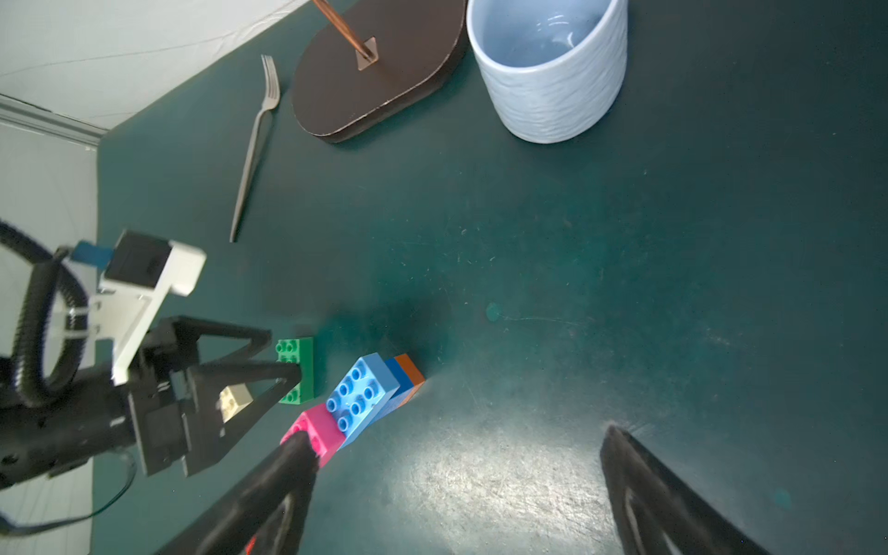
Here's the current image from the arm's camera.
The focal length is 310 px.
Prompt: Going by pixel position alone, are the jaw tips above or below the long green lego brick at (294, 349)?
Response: Below.

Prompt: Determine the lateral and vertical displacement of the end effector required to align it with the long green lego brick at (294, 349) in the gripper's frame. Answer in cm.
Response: Left by 17.2 cm, down by 13.4 cm.

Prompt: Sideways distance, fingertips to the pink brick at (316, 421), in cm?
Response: Left by 10.1 cm.

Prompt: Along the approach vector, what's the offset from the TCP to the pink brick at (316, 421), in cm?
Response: 9.7 cm.

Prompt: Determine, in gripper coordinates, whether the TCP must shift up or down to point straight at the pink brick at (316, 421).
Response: Down.

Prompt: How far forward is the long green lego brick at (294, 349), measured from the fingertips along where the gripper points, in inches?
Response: 8.0 in.

